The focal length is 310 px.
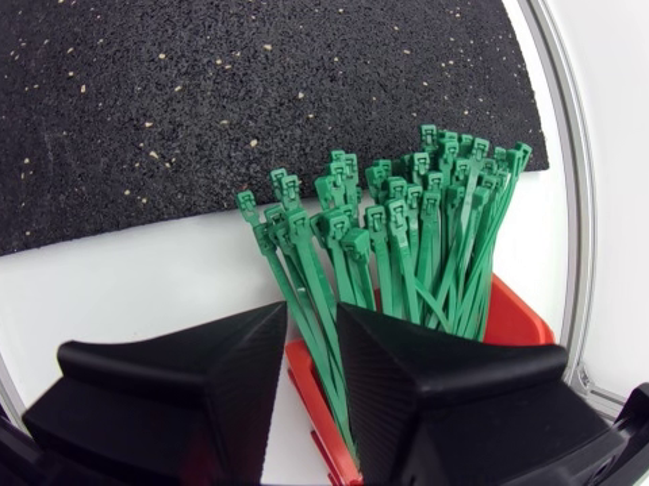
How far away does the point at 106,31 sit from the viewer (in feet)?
0.446

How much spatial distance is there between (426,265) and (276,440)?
20.1 centimetres

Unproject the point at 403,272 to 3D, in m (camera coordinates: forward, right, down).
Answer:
(0.138, 0.036, 0.013)

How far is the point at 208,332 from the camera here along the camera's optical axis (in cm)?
6.4

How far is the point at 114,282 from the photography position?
0.557ft

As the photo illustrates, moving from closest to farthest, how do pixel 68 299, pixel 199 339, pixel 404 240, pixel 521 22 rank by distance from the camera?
pixel 199 339
pixel 404 240
pixel 68 299
pixel 521 22

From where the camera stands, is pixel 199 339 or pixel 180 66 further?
pixel 180 66

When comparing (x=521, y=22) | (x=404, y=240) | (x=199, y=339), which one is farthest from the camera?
(x=521, y=22)

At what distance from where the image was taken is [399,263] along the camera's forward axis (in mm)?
138

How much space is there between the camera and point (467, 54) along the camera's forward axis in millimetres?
237

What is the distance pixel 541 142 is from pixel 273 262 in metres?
0.339

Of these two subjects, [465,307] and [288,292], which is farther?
[465,307]

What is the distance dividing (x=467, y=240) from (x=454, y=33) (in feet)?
0.756

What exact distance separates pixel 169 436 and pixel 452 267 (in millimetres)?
143

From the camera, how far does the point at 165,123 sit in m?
0.163

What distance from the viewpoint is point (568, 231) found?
0.345 metres

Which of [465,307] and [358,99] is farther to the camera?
[358,99]

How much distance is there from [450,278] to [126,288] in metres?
0.198

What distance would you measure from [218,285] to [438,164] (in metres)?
0.153

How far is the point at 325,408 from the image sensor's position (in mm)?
128

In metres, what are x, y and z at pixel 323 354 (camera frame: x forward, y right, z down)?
(0.144, 0.000, 0.055)

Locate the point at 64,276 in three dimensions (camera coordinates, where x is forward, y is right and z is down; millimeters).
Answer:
(156, -179, 26)

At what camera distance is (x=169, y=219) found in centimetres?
17.2
